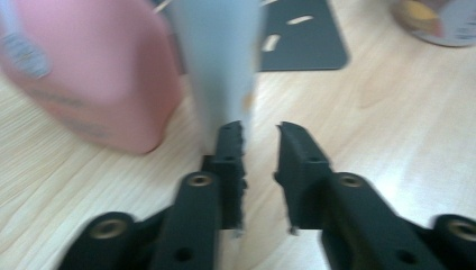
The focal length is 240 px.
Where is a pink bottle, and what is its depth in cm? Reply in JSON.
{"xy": [88, 59], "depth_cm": 10.5}
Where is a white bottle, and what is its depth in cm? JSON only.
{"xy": [219, 25], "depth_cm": 8.9}
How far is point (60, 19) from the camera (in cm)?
9.3
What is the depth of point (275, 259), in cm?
13.6
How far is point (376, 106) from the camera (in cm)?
19.0
